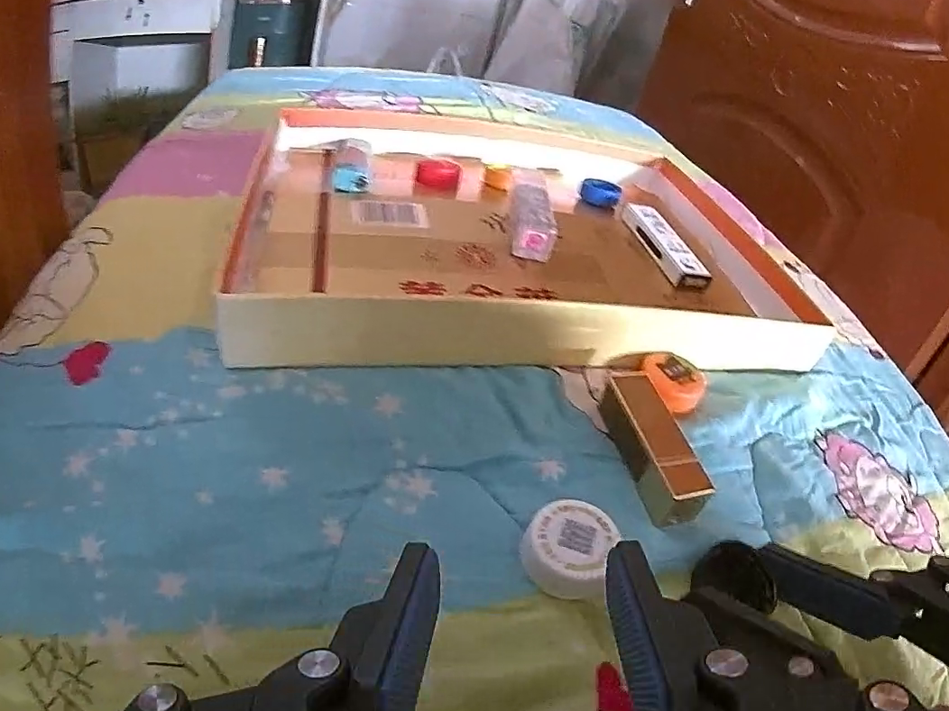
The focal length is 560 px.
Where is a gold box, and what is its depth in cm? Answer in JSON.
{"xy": [655, 448], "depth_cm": 19.2}
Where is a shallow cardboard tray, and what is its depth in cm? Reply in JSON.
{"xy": [389, 332], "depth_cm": 19.6}
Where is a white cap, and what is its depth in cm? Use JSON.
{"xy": [571, 547], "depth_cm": 16.1}
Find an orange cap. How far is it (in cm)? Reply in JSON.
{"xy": [675, 380], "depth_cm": 23.0}
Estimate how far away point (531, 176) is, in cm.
31.3
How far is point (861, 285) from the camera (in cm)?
62.6
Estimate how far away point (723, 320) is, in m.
0.24
